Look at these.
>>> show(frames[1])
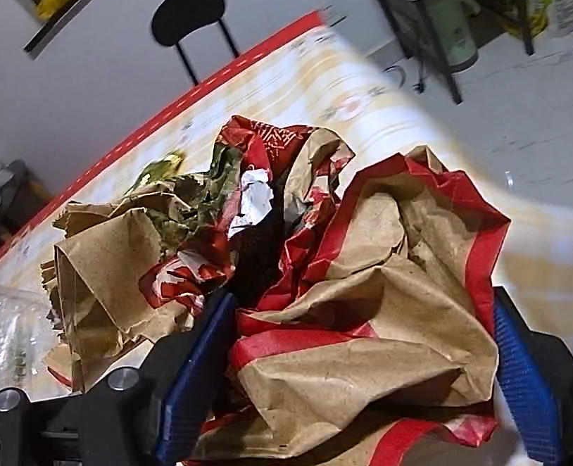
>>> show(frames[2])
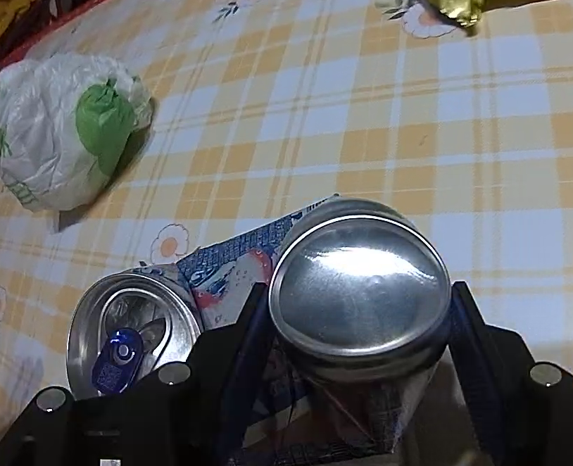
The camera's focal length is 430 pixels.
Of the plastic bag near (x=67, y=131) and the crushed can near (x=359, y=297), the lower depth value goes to the crushed can.
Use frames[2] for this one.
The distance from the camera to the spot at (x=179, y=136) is 29.2 centimetres.
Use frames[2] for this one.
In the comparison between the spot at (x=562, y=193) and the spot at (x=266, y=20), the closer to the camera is the spot at (x=562, y=193).
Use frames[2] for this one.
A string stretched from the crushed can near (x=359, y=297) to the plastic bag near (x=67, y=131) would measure 23.4 centimetres.
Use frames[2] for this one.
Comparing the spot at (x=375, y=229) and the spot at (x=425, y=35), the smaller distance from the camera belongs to the spot at (x=375, y=229).
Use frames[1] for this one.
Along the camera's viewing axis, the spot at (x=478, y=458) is 17.2 centimetres out.
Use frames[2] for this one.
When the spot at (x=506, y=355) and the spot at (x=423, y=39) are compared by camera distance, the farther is the spot at (x=423, y=39).
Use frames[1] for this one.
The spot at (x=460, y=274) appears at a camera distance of 9.9 centimetres.
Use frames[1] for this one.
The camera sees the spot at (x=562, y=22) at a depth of 109.9 centimetres.
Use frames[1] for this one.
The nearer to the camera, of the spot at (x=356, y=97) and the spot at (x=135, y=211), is the spot at (x=135, y=211).
